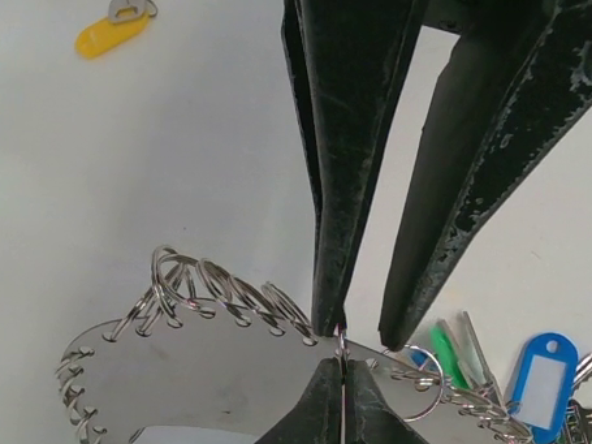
**If a robot told to pick up whichever of the blue tag at column 548, row 363 or the yellow-tagged key at column 104, row 35 is on the left grabbed the wrong one, which did it grab?**
the blue tag

**If this picture were projected onto a translucent screen, which side would the blue tag at column 548, row 363 be on for someone watching from behind it: right or left?**
left

**Would you need to add to the yellow-tagged key at column 104, row 35's x-coordinate to reach the centre's x?**
yes

